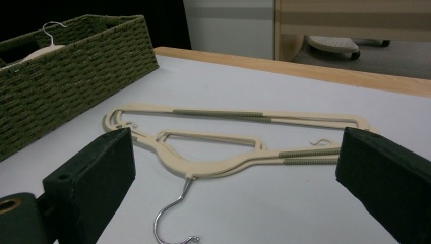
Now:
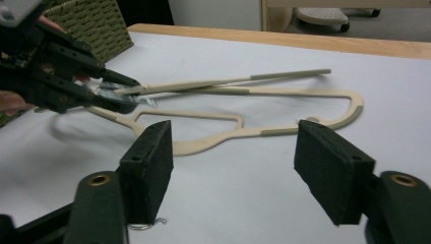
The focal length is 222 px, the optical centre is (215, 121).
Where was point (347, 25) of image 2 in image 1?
[357, 54]
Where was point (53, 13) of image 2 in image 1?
[94, 39]
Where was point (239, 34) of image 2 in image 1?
[258, 62]
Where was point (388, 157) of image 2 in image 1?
hidden
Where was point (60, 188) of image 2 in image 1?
hidden
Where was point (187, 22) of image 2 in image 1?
[204, 46]
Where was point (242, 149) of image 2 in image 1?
[266, 175]
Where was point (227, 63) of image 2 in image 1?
[248, 91]
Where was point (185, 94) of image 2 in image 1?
[210, 118]
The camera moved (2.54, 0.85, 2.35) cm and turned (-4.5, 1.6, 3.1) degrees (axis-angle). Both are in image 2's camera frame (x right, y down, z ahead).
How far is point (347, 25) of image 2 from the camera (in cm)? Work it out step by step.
Match in image 1: (357, 54)
Lens distortion: small
Without the rotation = (357, 54) rotated by (4.5, -1.6, -3.1) degrees = (348, 28)
Disparity in y = 28 - 25 = 3 px, too small to triangulate
Estimated depth: about 159.5 cm
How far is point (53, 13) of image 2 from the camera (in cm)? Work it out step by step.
Match in image 1: (94, 39)
Lens distortion: small
Without the rotation = (94, 39) rotated by (4.5, -1.6, -3.1) degrees = (77, 24)
Disparity in x = 77 - 53 = 24 px
Pixels from centre = 77 - 215 = -138 px
Depth = (focal length * move right - pixels from centre * move ahead) / disparity = (222 * 2.54 - (-138) * 2.35) / 24 = (563.88 - (-324.3)) / 24 = 888.18 / 24 = 37.0 cm
